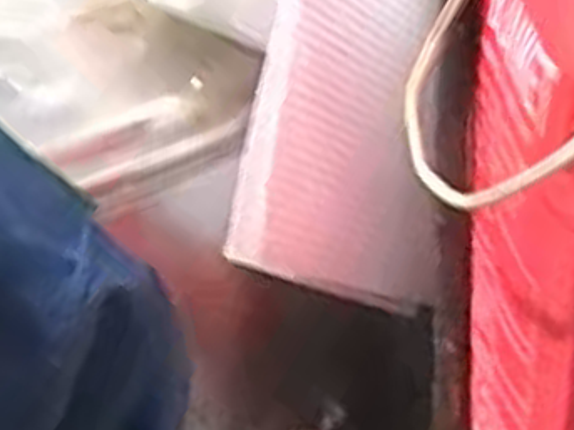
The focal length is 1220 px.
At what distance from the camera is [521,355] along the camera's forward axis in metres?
0.456

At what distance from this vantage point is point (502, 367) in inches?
19.15

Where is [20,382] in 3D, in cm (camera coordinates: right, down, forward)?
(-5.4, 3.5, 26.7)

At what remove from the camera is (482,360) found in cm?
52.7

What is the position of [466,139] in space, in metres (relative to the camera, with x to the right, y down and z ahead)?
(0.076, -0.032, 0.515)

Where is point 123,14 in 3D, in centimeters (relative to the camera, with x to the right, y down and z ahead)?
(-8.3, -10.4, 65.2)

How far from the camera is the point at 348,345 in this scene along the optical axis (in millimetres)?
737

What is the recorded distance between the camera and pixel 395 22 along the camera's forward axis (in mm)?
818

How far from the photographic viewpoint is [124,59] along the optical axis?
62.3cm

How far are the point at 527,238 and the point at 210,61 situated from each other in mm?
233

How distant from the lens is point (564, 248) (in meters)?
0.412

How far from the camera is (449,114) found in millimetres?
510

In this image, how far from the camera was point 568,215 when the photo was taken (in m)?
0.404
